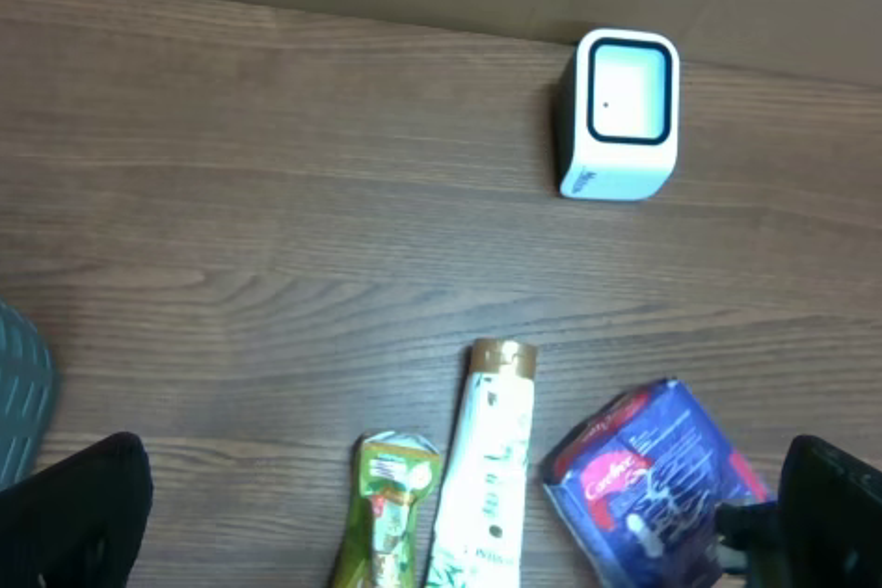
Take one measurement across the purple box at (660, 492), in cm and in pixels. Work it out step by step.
Actual size: about 12.5 cm
Edge pixels: (585, 550), (728, 442)
Apparent size = sqrt((728 - 585)^2 + (550 - 442)^2) = 179 px
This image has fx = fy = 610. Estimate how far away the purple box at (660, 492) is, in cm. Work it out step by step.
Depth = focal length * actual size / apparent size = 610 * 12.5 / 179 = 42.6 cm
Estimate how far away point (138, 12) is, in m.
0.527
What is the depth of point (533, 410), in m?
0.474
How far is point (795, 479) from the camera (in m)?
0.081
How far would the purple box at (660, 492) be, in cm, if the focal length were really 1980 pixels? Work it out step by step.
Depth = focal length * actual size / apparent size = 1980 * 12.5 / 179 = 138.3 cm
